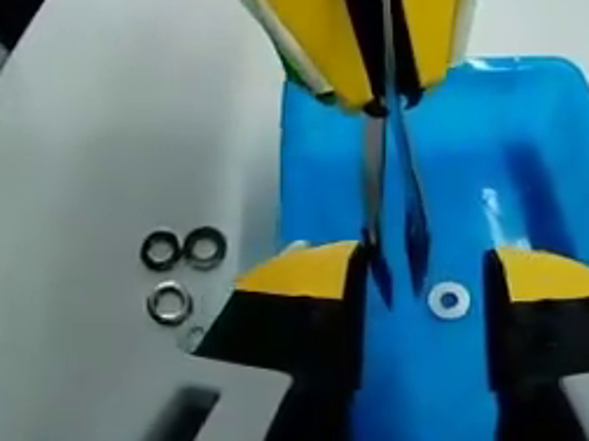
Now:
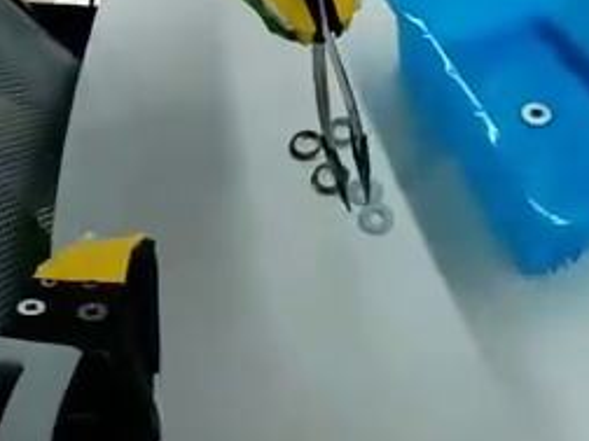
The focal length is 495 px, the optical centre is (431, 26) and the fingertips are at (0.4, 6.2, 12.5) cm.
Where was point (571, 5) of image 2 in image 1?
[559, 139]
